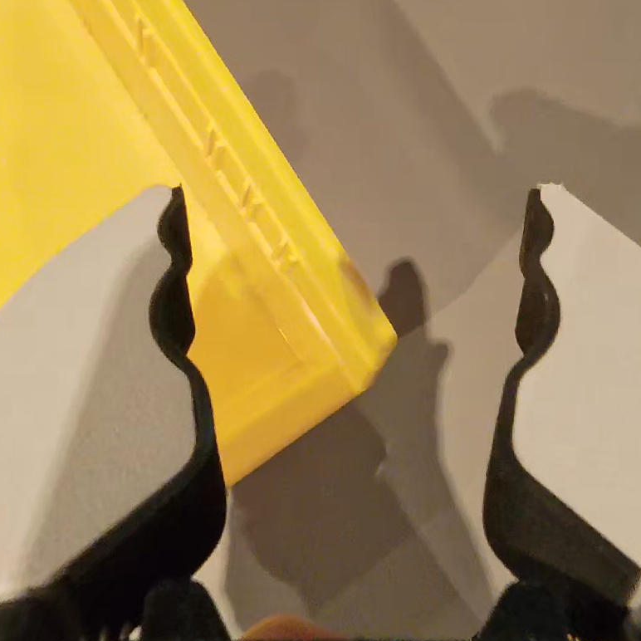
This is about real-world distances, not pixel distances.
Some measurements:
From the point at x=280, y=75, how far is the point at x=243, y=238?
~124 millimetres
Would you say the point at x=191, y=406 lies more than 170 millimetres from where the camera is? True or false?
False
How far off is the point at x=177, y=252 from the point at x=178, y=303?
~15 millimetres
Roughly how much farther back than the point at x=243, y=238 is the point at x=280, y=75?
~78 millimetres
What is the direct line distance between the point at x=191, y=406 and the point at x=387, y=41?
~317 millimetres
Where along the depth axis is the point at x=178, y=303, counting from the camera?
~102 millimetres
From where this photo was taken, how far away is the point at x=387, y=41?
~347 millimetres
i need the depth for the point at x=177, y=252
~114 millimetres
